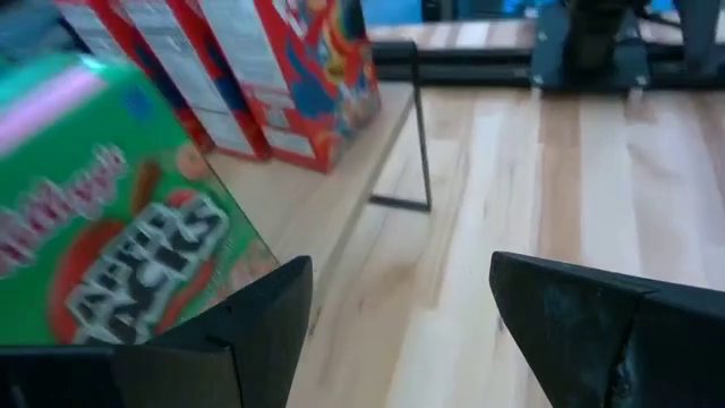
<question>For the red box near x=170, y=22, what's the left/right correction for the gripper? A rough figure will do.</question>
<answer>Maybe 103 millimetres to the left.</answer>
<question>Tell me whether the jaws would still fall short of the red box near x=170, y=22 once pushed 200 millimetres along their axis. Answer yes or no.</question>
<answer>No.</answer>
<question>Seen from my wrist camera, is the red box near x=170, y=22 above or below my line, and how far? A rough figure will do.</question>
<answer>79 millimetres up.</answer>
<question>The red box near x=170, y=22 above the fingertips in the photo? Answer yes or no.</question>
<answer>Yes.</answer>
